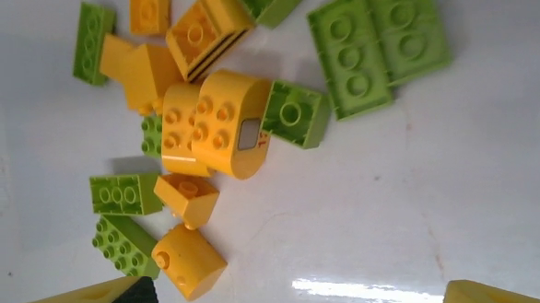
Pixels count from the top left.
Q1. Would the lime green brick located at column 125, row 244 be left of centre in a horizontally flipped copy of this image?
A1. no

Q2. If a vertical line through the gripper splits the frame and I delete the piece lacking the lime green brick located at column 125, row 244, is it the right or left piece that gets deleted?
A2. right

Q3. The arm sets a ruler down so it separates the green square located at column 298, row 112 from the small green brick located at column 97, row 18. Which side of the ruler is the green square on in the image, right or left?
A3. right

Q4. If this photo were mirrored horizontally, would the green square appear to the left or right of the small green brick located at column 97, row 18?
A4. left

